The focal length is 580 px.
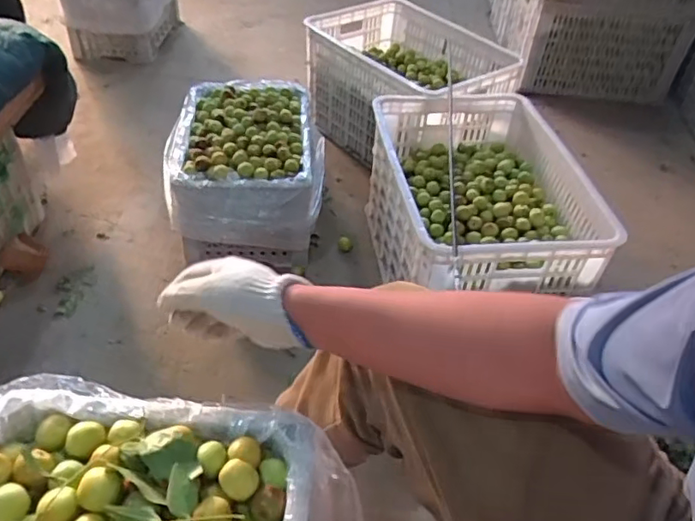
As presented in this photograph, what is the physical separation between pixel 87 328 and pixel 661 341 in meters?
1.10

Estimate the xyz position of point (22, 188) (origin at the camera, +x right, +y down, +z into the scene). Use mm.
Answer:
(-719, -158, 1244)

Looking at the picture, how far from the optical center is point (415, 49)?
1821mm

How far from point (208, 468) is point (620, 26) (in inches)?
85.24

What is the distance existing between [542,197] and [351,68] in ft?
2.12

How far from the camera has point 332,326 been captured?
1.611 ft

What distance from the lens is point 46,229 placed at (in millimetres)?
1385

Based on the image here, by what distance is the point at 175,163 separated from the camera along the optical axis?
1.18 meters

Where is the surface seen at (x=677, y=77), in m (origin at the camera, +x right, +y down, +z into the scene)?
(1.187, -0.659, 2.131)

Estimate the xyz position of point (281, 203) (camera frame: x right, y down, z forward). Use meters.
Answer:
(-0.138, -0.119, 1.194)

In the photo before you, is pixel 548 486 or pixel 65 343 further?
pixel 65 343

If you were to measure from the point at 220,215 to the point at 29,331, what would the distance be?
45.9 centimetres

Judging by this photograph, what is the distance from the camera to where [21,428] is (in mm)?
490

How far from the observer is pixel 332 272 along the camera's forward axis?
136.6cm

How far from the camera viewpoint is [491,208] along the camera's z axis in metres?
1.19

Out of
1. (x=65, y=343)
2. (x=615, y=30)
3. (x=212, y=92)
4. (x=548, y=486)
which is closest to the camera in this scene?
(x=548, y=486)

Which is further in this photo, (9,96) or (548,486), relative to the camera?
(9,96)

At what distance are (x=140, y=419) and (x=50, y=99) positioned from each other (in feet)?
3.30

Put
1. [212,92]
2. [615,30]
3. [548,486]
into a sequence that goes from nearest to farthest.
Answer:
[548,486] < [212,92] < [615,30]

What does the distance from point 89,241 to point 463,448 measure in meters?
1.12

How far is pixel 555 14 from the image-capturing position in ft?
6.78

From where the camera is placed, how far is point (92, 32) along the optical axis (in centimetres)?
198.4
